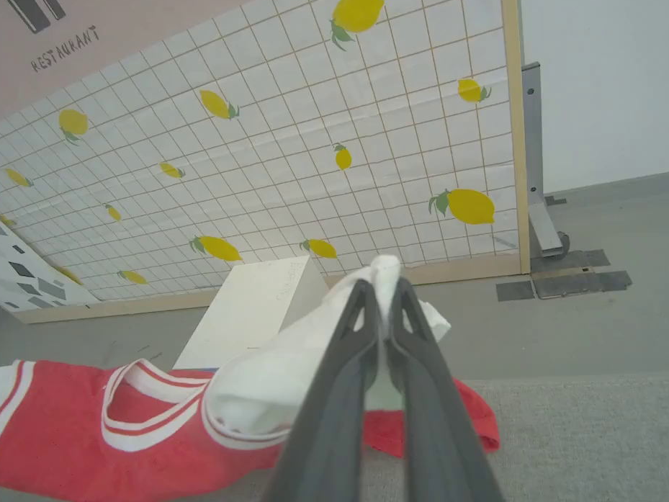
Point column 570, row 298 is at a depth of 63.3 centimetres.
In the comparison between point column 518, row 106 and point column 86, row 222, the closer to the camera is point column 518, row 106.
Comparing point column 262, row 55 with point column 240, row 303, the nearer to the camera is point column 262, row 55.
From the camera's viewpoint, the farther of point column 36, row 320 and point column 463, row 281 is point column 36, row 320.
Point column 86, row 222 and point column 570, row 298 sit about 111.0 centimetres from each other.
